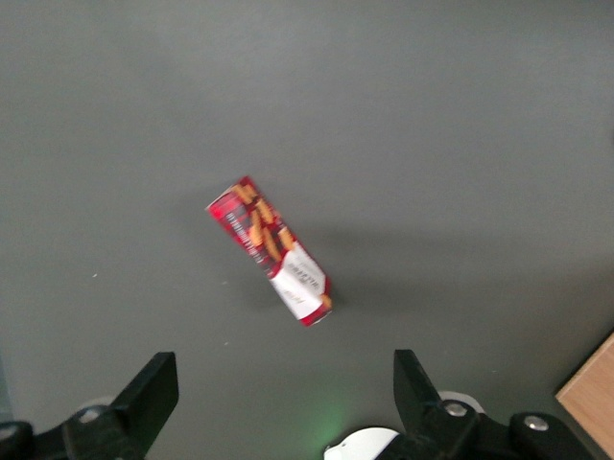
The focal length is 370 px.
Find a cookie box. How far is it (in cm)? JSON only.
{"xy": [270, 251], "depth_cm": 49.6}
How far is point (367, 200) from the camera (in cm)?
55.7
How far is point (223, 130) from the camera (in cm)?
53.2
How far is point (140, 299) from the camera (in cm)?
61.6
